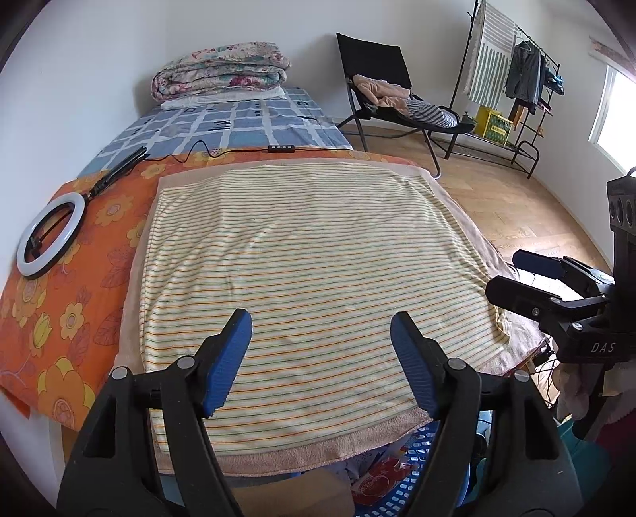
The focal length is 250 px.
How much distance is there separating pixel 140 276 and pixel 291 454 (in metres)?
0.298

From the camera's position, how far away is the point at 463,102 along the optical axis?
151.5cm

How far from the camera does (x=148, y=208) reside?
0.393 m

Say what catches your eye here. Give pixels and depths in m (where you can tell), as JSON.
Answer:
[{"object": "bright window", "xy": [612, 107]}, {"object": "striped blanket", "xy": [310, 278], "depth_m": 0.321}, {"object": "folded quilt", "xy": [223, 70], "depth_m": 0.926}, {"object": "bed", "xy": [99, 255]}, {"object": "clothes rack", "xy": [530, 142]}]

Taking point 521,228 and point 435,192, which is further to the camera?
point 521,228

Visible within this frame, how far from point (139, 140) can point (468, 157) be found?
7.717 feet

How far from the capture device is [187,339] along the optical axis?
0.235 m

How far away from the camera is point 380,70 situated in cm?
130.7

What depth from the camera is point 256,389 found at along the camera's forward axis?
218mm

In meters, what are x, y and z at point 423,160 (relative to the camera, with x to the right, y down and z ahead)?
(0.739, -0.643, 1.542)

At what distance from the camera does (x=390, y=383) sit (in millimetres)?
238

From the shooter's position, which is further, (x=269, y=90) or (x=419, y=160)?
(x=419, y=160)

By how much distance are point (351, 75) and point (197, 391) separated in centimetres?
168.9

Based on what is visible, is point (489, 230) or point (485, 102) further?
point (485, 102)

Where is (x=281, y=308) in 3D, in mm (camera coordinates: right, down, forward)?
(-45, 69, 285)

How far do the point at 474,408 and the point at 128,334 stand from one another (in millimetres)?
332

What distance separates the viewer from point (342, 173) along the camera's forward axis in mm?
514

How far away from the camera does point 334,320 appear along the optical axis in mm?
282
